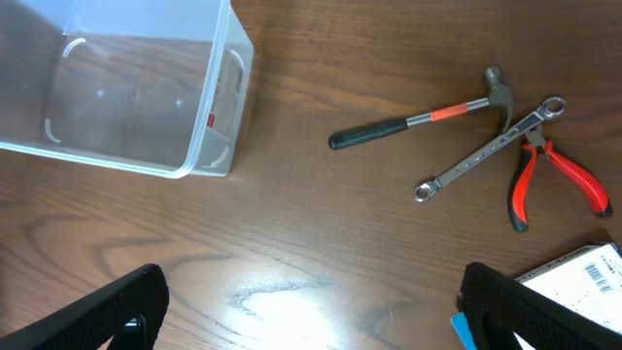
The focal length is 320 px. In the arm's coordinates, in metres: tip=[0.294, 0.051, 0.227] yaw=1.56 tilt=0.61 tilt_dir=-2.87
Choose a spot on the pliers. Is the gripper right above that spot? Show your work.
Pliers: at (536, 146)
Going straight down, the gripper lands at: (353, 242)
Offset right in the image ≈ 0.172 m
Offset up in the image ≈ 0.091 m
Image right, in the arm's axes = (cos(yaw), sin(yaw)) = (cos(1.56), sin(1.56)) = (0.011, 1.000)
Image up, in the arm's axes = (-sin(yaw), cos(yaw)) = (-1.000, 0.011)
Move = offset right * image right + offset up * image up = 0.172 * (0.011, 1.000) + 0.091 * (-1.000, 0.011) = (-0.089, 0.173) m
New position = tip + move = (0.294, 0.051) + (-0.089, 0.173) = (0.205, 0.224) m
Length of the move = sqrt((-0.089)^2 + 0.173^2) = 0.195 m
Lined up (within 0.02 m)? 0.195 >= 0.02, so no
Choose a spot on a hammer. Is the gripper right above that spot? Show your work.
Hammer: at (357, 135)
Going straight down, the gripper lands at: (353, 242)
Offset right in the image ≈ 0.006 m
Offset up in the image ≈ 0.110 m
Image right, in the arm's axes = (cos(yaw), sin(yaw)) = (cos(1.56), sin(1.56)) = (0.011, 1.000)
Image up, in the arm's axes = (-sin(yaw), cos(yaw)) = (-1.000, 0.011)
Move = offset right * image right + offset up * image up = 0.006 * (0.011, 1.000) + 0.110 * (-1.000, 0.011) = (-0.110, 0.007) m
New position = tip + move = (0.294, 0.051) + (-0.110, 0.007) = (0.184, 0.058) m
Length of the move = sqrt((-0.110)^2 + 0.007^2) = 0.110 m
Lined up (within 0.02 m)? 0.110 >= 0.02, so no
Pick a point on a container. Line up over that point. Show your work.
Container: at (126, 69)
Going straight down, the gripper lands at: (353, 242)
Offset right in the image ≈ -0.290 m
Offset up in the image ≈ 0.216 m
Image right, in the arm's axes = (cos(yaw), sin(yaw)) = (cos(1.56), sin(1.56)) = (0.011, 1.000)
Image up, in the arm's axes = (-sin(yaw), cos(yaw)) = (-1.000, 0.011)
Move = offset right * image right + offset up * image up = -0.290 * (0.011, 1.000) + 0.216 * (-1.000, 0.011) = (-0.219, -0.288) m
New position = tip + move = (0.294, 0.051) + (-0.219, -0.288) = (0.075, -0.237) m
Length of the move = sqrt((-0.219)^2 + (-0.288)^2) = 0.362 m
Already lined up (within 0.02 m)? 0.362 >= 0.02, so no
